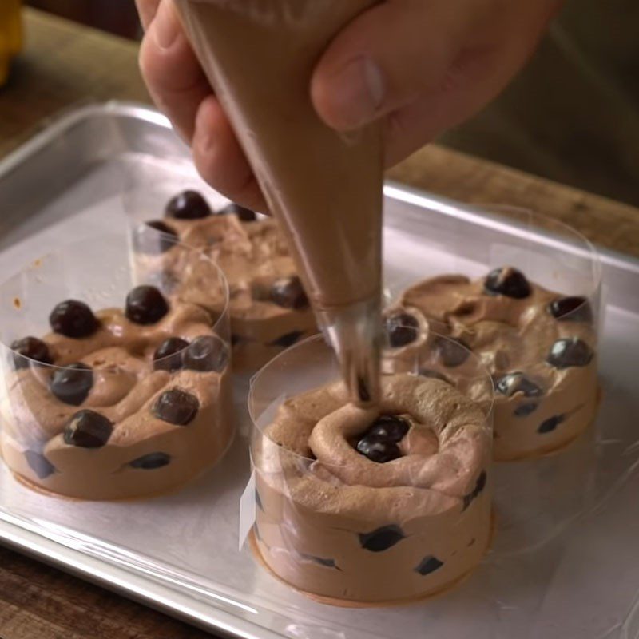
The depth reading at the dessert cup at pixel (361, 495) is 61.3 cm.
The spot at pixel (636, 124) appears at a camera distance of 89.9 cm.
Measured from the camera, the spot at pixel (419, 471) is 62.1 cm away.
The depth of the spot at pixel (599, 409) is 71.7 cm.
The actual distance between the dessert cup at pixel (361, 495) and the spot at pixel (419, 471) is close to 2.2 cm.
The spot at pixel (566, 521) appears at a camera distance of 66.6 cm.
